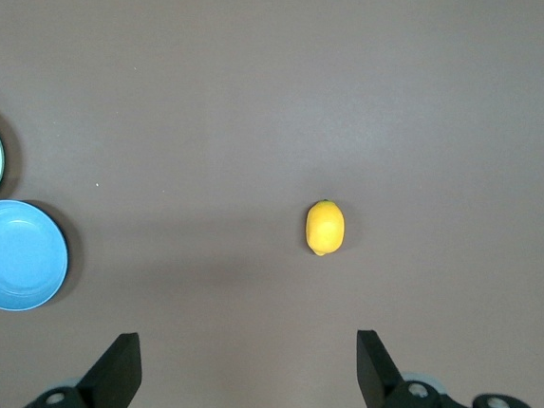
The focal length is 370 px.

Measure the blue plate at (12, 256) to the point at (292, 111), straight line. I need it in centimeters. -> 55.9cm
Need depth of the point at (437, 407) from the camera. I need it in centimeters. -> 9.8cm
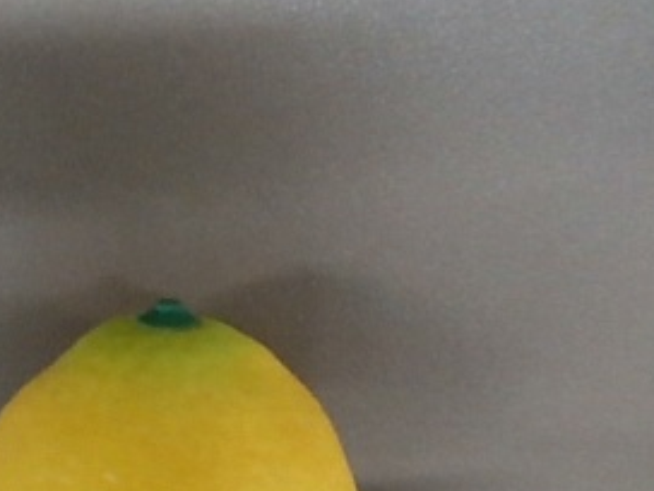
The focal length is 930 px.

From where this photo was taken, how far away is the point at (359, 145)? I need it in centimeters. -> 15.6cm
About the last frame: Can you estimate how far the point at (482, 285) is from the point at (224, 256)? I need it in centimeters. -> 4.5cm
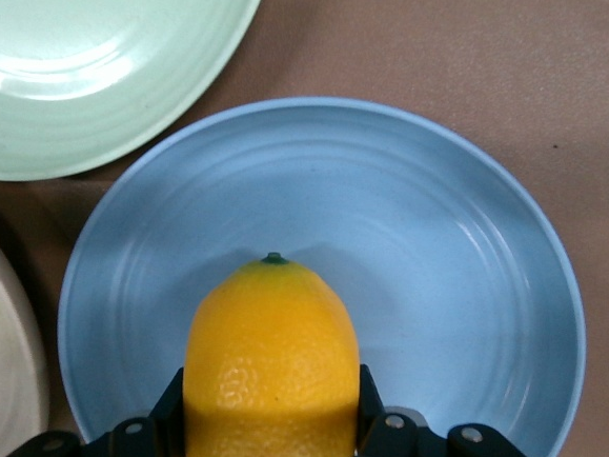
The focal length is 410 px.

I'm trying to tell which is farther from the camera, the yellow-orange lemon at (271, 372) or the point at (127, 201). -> the point at (127, 201)
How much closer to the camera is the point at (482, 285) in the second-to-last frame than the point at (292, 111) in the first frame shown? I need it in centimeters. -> 45.2cm
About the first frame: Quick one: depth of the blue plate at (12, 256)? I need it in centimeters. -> 65.3cm
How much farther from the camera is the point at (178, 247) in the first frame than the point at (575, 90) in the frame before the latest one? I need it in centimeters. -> 49.3cm
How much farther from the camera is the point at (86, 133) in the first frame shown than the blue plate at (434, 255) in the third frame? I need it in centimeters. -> 47.7cm
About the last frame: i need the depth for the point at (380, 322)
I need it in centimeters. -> 16.5cm
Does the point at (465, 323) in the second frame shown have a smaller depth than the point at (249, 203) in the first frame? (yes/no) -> yes
